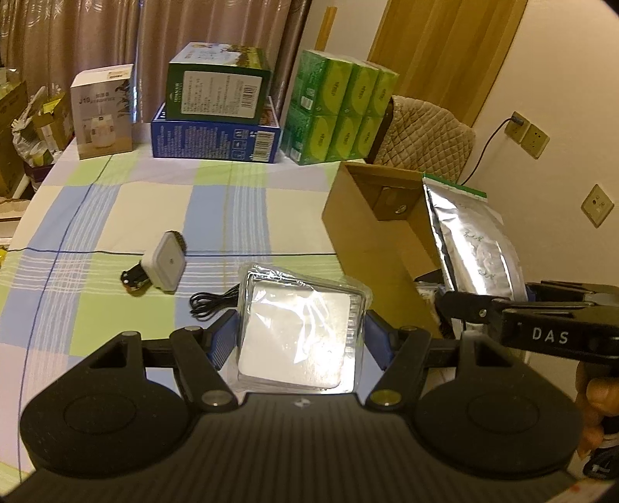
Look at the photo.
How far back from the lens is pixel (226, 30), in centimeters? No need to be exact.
around 113 cm
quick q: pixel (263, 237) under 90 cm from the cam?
yes
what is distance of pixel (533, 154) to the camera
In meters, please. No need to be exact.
around 0.66 m
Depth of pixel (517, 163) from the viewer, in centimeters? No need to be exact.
around 73 cm
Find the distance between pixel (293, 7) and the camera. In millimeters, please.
around 1073 mm
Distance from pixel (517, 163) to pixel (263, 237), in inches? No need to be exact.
around 33 in
